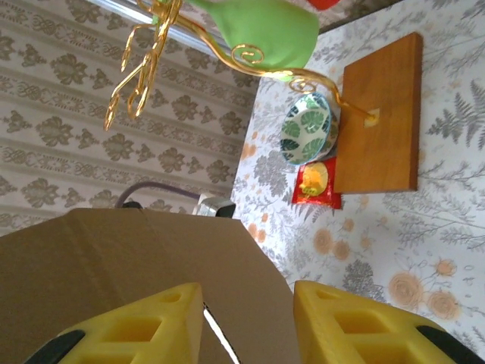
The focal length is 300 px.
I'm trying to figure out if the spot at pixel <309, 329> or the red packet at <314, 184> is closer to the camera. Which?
The spot at pixel <309, 329>.
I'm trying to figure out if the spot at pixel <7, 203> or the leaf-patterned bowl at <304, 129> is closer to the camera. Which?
The leaf-patterned bowl at <304, 129>.
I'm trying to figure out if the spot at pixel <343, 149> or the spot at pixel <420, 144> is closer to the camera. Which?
The spot at pixel <420, 144>.
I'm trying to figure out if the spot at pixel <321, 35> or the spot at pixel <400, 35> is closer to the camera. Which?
The spot at pixel <400, 35>.
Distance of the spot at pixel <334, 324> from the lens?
Estimated at 65 millimeters.
